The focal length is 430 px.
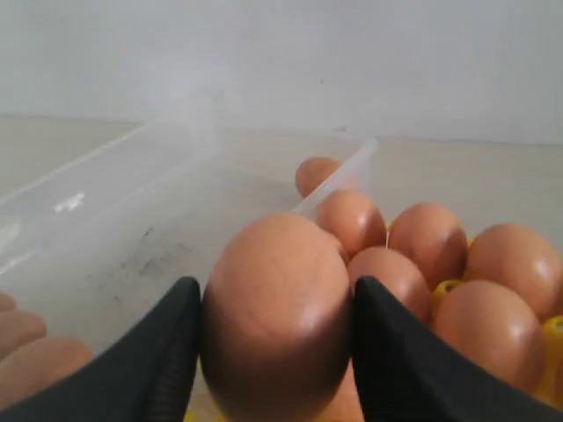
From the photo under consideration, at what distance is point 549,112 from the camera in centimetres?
38.7

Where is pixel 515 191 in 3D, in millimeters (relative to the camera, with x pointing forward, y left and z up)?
(362, -195, 2)

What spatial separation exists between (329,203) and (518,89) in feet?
0.756

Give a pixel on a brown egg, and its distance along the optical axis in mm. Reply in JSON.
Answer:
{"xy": [277, 291], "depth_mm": 105}

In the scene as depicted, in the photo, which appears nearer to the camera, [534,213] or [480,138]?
[534,213]

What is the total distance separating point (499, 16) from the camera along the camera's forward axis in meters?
0.363

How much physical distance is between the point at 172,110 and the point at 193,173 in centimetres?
15.8

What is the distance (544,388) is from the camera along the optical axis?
0.169 meters

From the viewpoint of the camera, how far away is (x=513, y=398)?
65 mm

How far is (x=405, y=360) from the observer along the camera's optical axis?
79 mm

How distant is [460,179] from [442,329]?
234mm

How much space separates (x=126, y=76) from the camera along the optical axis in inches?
24.17

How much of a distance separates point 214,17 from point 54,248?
0.975 feet

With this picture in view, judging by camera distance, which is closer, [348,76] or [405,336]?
[405,336]

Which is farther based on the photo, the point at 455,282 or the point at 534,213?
the point at 534,213

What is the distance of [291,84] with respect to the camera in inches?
19.41

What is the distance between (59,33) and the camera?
631mm

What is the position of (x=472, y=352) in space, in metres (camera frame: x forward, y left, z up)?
(0.172, -0.076, -0.063)
